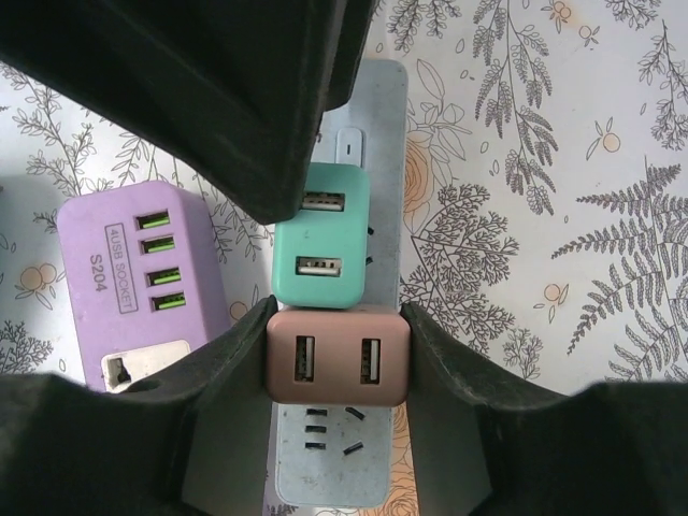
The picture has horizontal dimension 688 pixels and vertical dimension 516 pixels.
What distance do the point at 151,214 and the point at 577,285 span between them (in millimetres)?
183

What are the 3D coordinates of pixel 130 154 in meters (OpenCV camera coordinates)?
(-0.098, -0.046, 0.191)

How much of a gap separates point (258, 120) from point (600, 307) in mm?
176

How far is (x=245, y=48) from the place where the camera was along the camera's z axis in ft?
0.23

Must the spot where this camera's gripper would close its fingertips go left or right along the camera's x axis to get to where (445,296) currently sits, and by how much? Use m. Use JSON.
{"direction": "right", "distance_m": 0.046}

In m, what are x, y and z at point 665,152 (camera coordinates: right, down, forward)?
(0.146, -0.048, 0.191)

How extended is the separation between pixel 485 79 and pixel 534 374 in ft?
0.44

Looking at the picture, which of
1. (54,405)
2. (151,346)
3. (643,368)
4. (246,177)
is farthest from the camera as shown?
(643,368)

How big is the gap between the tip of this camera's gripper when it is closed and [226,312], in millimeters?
62

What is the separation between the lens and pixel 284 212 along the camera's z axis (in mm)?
108

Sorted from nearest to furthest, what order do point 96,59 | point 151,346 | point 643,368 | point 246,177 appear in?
point 96,59, point 246,177, point 151,346, point 643,368

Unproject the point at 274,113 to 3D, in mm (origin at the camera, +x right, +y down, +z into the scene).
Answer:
(-14, -27, 81)

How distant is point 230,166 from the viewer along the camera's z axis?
96 millimetres

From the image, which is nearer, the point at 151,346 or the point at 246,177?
the point at 246,177

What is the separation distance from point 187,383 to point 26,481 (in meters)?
0.04

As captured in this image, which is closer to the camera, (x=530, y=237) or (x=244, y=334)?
(x=244, y=334)

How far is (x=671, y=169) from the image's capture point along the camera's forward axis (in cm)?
19.1

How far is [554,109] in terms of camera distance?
0.19m

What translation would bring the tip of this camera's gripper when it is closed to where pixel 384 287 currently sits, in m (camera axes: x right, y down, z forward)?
(0.016, -0.007, 0.011)

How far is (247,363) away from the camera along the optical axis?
0.10m

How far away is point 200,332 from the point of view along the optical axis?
0.516 feet

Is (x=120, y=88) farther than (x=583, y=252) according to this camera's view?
No

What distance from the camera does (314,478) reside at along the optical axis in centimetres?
15.9

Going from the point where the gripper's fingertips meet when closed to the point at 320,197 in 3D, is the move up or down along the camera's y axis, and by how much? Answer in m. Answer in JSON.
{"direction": "up", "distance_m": 0.035}

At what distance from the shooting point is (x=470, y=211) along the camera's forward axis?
0.623 ft

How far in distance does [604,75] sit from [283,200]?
0.17 meters

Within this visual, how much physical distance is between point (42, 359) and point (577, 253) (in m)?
0.24
